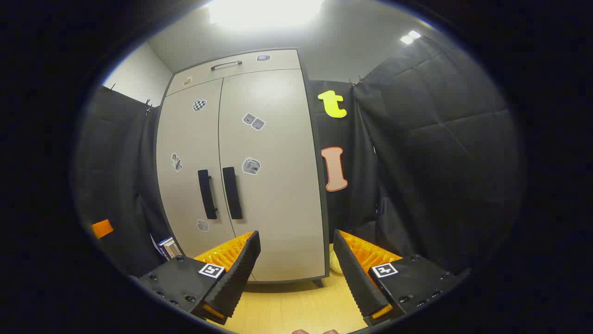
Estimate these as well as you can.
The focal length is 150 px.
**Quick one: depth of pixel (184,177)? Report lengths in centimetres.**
33.7 cm

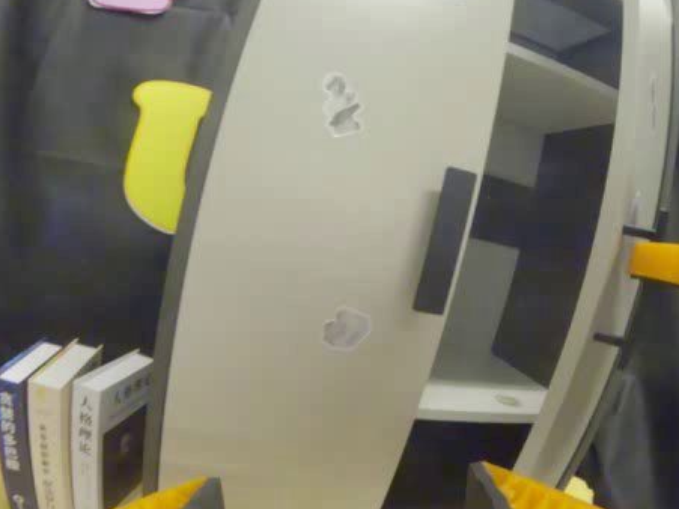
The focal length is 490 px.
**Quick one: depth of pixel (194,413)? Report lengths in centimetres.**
46.8 cm

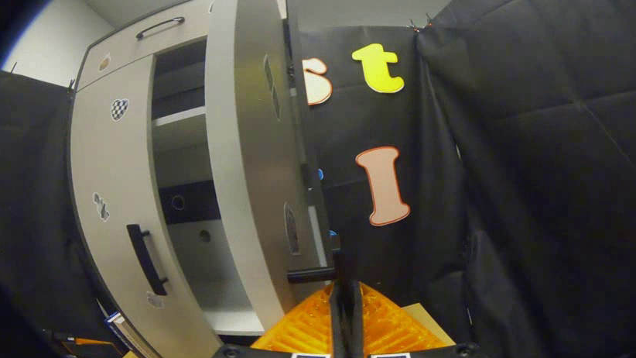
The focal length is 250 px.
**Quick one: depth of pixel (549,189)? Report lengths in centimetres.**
41.6 cm

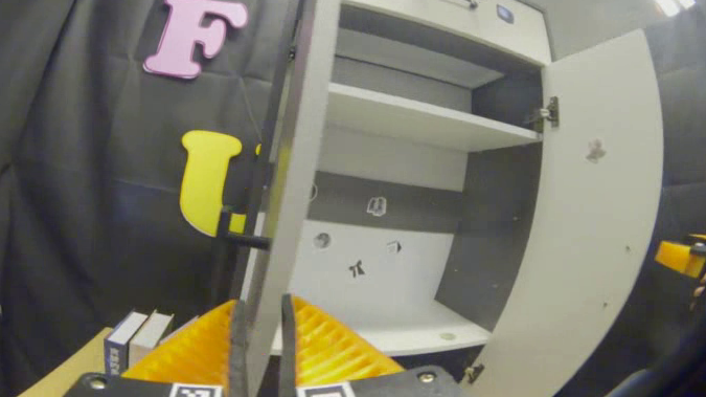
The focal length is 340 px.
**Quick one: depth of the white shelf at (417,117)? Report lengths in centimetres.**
47.7 cm

